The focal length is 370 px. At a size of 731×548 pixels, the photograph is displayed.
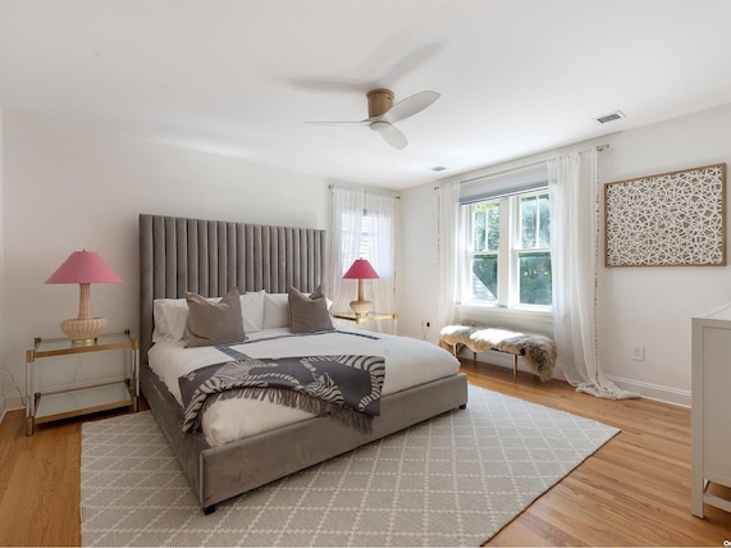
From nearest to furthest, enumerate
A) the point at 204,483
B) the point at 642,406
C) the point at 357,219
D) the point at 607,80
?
the point at 204,483, the point at 607,80, the point at 642,406, the point at 357,219

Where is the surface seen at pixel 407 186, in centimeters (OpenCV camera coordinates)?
(64, -134, 557)

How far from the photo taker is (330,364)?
237cm

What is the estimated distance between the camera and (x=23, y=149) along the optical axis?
300 centimetres

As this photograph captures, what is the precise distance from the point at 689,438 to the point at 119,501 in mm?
3546

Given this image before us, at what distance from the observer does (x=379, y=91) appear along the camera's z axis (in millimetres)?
2541

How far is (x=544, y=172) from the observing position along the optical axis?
4.05 m

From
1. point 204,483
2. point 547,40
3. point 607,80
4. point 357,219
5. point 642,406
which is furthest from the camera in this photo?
point 357,219

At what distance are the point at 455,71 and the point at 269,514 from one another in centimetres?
274

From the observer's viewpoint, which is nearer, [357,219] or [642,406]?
[642,406]

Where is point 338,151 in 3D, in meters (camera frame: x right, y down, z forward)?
(-0.29, -1.32, 3.93)

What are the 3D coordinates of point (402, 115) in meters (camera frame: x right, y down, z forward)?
(0.24, -1.05, 2.42)

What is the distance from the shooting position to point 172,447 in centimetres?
225

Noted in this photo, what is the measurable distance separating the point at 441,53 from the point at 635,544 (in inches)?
104

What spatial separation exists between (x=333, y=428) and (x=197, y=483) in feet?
2.48

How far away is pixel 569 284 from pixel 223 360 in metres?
3.34

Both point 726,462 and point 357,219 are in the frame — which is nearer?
point 726,462

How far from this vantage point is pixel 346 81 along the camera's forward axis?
96.9 inches

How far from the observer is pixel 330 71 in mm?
2333

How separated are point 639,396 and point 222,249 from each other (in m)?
4.28

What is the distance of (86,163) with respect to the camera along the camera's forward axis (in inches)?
129

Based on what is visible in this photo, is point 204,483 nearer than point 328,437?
Yes

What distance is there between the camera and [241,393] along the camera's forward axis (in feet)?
6.33
